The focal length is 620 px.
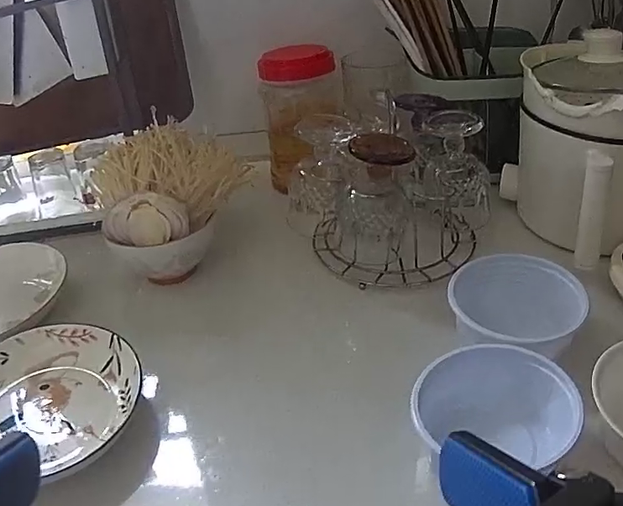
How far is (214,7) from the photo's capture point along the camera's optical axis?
73.2 centimetres

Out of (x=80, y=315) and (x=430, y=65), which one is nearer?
(x=80, y=315)

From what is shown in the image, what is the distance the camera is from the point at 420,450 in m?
0.419

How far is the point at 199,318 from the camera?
0.567 metres

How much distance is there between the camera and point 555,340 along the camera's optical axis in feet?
1.437

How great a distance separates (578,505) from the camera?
7.9 centimetres

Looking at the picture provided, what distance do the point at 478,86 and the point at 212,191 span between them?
12.57 inches

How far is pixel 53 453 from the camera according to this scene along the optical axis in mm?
422

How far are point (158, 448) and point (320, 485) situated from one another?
4.96 inches

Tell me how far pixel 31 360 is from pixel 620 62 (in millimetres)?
621

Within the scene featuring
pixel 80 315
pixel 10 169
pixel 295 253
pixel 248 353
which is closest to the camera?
pixel 248 353

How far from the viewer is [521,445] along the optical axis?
412mm

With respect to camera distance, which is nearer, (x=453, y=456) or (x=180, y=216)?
(x=453, y=456)

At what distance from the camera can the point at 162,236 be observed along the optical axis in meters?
0.559

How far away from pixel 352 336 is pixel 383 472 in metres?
0.147

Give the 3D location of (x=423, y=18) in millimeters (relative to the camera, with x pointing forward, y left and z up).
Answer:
(659, -130, 264)

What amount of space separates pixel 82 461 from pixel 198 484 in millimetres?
83

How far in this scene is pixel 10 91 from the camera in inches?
24.84

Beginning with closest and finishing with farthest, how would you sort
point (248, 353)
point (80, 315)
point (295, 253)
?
point (248, 353), point (80, 315), point (295, 253)

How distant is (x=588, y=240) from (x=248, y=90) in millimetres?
468

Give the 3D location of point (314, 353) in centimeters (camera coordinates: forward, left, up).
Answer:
(51.5, -0.3, -8.4)

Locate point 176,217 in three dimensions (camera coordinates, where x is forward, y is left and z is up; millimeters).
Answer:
(556, 122, 33)

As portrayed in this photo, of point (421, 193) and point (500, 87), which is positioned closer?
point (421, 193)
